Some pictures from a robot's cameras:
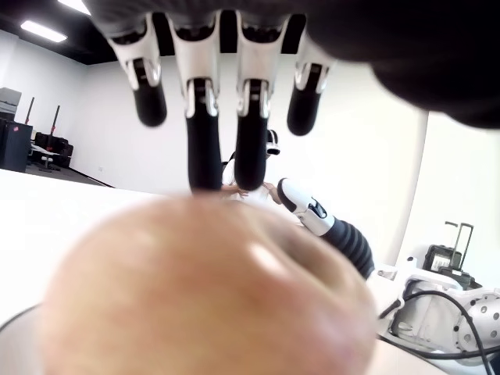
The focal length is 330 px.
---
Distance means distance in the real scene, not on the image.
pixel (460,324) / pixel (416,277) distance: 4.8 centimetres.
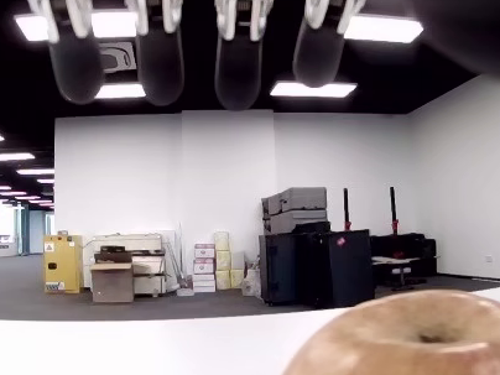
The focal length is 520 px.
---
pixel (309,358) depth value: 10.3 centimetres.
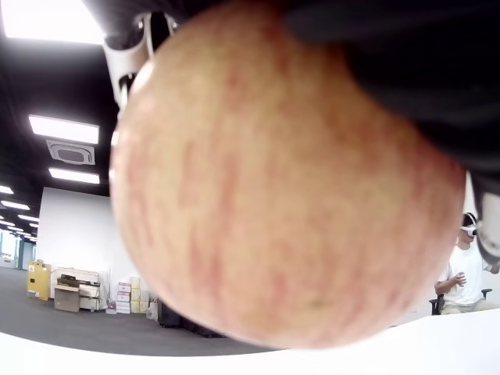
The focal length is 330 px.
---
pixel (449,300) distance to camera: 201.2 centimetres.
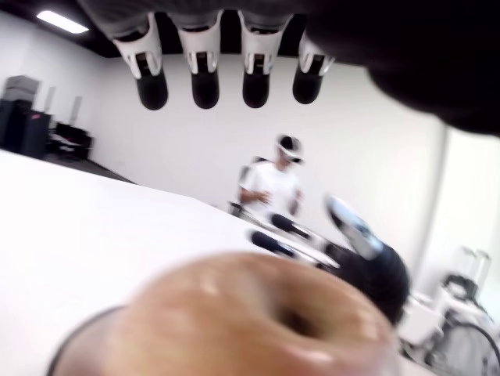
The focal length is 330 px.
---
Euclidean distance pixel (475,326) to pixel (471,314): 1.3 centimetres.
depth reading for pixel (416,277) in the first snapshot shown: 18.6 centimetres.
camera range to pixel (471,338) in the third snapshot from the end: 9.7 centimetres.
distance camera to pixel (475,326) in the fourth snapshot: 16.3 centimetres.
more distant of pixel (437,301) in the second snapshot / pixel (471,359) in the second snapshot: Pixel (437,301) in the second snapshot.
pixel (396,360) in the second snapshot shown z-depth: 8.6 centimetres.
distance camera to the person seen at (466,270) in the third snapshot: 196.9 centimetres.
